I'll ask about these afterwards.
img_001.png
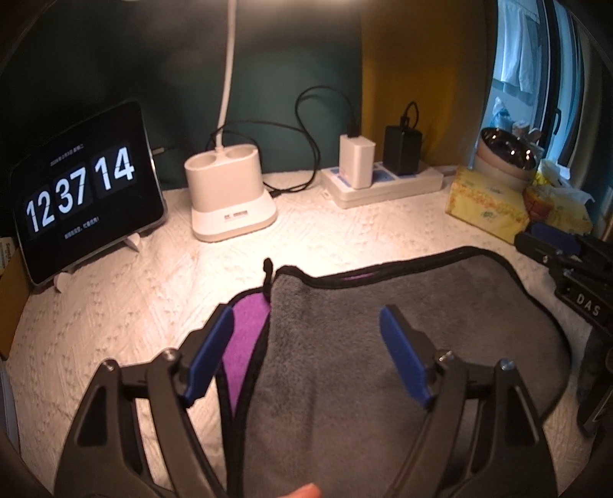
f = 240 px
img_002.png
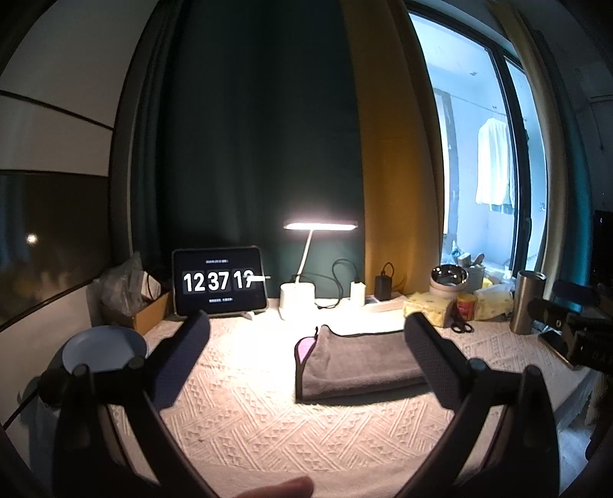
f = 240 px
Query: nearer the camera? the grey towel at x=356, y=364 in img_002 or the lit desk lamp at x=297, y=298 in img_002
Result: grey towel
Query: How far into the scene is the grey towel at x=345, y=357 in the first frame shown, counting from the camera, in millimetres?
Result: 142
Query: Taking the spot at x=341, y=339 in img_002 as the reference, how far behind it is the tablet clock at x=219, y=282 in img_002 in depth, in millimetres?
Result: 113
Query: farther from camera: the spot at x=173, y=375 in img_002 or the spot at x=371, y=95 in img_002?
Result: spot at x=371, y=95 in img_002
